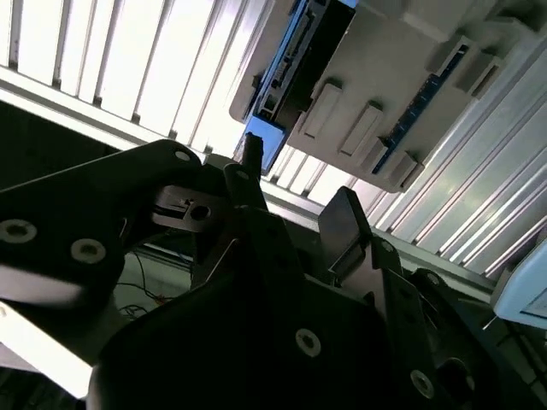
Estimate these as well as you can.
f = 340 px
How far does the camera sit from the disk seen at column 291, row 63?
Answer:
~6.8 inches.
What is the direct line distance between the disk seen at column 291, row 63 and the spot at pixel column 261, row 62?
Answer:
~5.8 inches.
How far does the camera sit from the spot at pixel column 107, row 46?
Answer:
~12.2 inches.
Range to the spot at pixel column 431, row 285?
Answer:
~4.4 inches.
